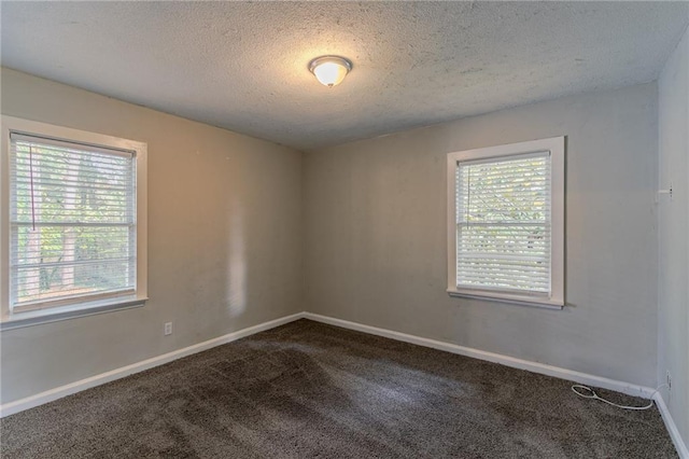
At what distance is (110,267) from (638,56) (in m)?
4.27

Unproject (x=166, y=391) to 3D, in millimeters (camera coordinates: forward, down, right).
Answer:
(2652, 1299, -1428)

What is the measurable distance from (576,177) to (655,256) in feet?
2.64

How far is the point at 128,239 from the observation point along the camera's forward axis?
2977 mm

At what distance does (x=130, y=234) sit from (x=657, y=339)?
4381mm

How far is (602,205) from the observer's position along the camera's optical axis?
268 cm

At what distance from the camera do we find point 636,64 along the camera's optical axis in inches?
88.6

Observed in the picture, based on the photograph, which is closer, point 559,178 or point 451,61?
point 451,61

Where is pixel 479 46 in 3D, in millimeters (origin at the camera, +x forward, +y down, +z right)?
(2057, -1134, 840)

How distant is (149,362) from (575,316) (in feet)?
12.5

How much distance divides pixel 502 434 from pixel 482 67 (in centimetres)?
245

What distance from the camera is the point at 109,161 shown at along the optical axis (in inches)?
112

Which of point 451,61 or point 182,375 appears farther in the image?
point 182,375

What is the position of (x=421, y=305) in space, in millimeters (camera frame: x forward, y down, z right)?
(3707, 850, 862)

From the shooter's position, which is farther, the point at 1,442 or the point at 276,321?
the point at 276,321

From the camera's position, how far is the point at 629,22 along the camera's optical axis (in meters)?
1.80

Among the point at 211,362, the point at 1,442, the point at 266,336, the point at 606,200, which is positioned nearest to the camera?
the point at 1,442

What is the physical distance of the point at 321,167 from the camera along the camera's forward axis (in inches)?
182

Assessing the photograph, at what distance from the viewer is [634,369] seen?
2.56 meters

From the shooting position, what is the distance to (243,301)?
13.1 ft

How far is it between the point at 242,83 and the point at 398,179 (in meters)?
2.01

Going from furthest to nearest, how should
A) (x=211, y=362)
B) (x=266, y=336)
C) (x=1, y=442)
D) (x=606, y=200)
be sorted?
1. (x=266, y=336)
2. (x=211, y=362)
3. (x=606, y=200)
4. (x=1, y=442)

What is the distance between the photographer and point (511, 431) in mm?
2131
